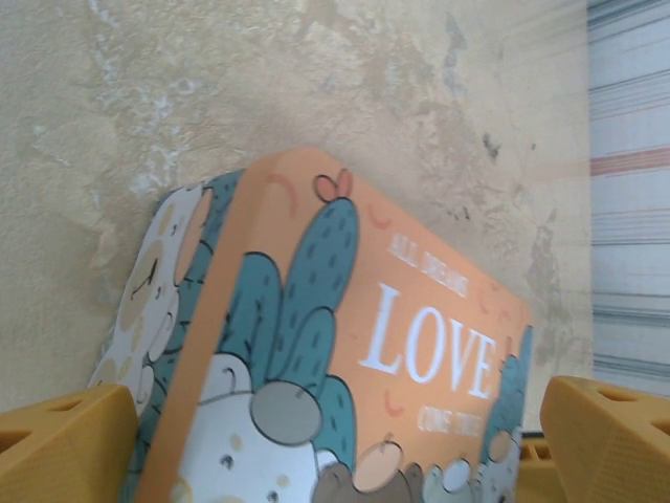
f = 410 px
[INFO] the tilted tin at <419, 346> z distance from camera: 13.6 cm
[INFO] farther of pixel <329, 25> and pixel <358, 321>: Pixel <329, 25>
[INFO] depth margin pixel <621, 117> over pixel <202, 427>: 52.3 cm
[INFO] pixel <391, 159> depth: 24.6 cm
